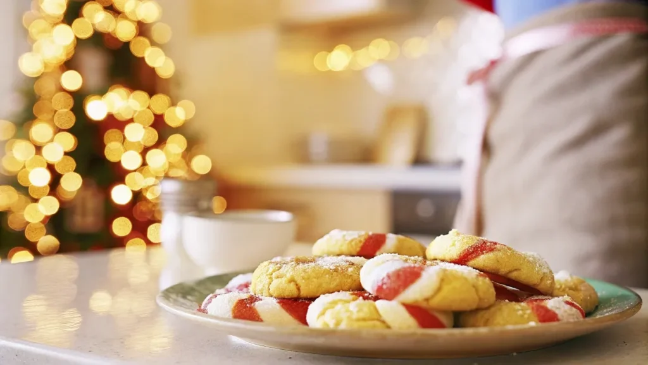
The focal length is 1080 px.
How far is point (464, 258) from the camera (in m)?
0.65
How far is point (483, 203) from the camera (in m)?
1.29
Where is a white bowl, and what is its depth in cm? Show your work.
Location: (236, 238)
Edge pixels: (183, 243), (293, 232)
Apparent size = sqrt((293 - 183)^2 + (243 - 232)^2) = 111 px
Physical size ≈ 9.6 cm
Depth = focal length * physical size / apparent size = 1080 * 9.6 / 111 = 93.4 cm
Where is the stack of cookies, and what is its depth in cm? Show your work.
Location: (402, 285)
Edge pixels: (205, 301), (587, 285)
Apparent size = sqrt((587 - 205)^2 + (301 - 285)^2) = 382 px
Physical size ≈ 22.8 cm
Depth = focal length * physical size / apparent size = 1080 * 22.8 / 382 = 64.5 cm
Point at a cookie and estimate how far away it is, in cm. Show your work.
Location: (371, 313)
Edge pixels: (308, 308), (452, 319)
Apparent size = sqrt((452 - 308)^2 + (319 - 308)^2) = 144 px
Physical size ≈ 8.1 cm
Depth = focal length * physical size / apparent size = 1080 * 8.1 / 144 = 60.8 cm
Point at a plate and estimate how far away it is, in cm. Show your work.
Location: (403, 339)
Edge pixels: (157, 300), (629, 316)
Apparent size = sqrt((629 - 157)^2 + (316 - 300)^2) = 472 px
Physical size ≈ 26.4 cm
Depth = focal length * physical size / apparent size = 1080 * 26.4 / 472 = 60.4 cm
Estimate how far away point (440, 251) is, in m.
0.67
